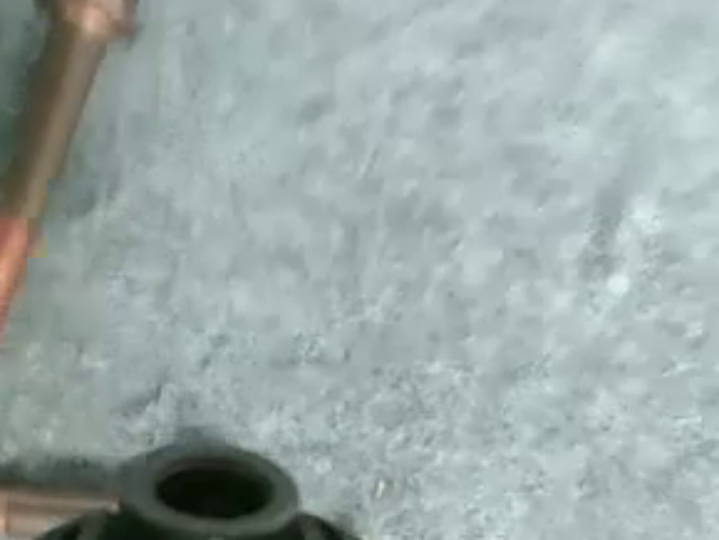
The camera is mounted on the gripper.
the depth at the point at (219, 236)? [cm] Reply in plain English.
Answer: It's roughly 21.0 centimetres from the lens.
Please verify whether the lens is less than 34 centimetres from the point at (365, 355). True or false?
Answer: true
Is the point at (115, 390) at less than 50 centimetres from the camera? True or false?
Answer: true
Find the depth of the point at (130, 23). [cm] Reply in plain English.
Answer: Roughly 20.1 centimetres.
